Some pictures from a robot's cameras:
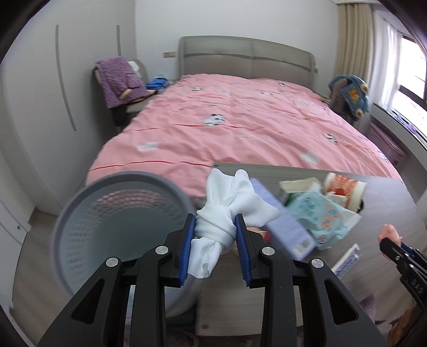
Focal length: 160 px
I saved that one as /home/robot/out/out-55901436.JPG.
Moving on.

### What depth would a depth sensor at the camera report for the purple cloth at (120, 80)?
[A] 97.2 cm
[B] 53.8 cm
A

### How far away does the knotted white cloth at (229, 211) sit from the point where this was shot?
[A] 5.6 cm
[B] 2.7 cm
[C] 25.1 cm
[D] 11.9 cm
D

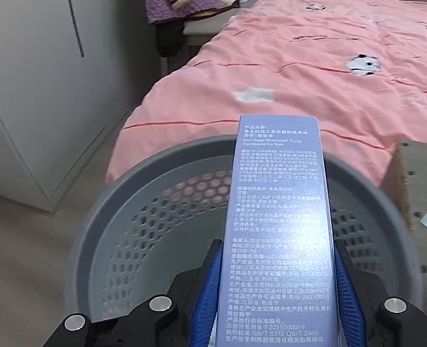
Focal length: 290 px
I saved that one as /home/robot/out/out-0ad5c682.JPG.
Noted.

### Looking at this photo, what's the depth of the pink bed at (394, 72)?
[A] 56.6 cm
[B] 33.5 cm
A

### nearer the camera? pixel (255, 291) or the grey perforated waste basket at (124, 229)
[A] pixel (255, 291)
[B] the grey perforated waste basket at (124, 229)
A

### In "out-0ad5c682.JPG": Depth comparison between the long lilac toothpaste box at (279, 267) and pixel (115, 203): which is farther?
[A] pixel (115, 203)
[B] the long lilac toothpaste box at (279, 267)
A

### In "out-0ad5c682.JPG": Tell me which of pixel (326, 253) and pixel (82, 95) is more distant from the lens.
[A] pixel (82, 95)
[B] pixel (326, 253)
A

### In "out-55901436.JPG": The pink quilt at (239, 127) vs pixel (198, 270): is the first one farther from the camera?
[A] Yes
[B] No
A

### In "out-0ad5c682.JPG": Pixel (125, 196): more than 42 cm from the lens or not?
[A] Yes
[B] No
B

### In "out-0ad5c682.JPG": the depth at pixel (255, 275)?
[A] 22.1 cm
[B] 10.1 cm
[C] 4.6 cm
B

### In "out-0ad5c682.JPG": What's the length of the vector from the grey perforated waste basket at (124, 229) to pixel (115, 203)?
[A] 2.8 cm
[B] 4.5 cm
A

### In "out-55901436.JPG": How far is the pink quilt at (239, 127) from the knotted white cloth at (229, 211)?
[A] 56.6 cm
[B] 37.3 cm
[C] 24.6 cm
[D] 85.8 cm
A

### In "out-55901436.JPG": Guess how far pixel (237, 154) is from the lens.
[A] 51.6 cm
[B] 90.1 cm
A

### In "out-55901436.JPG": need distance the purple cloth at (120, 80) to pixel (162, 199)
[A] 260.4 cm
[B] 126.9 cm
B

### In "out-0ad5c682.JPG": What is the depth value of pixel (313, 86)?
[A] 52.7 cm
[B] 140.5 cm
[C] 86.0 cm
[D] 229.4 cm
A

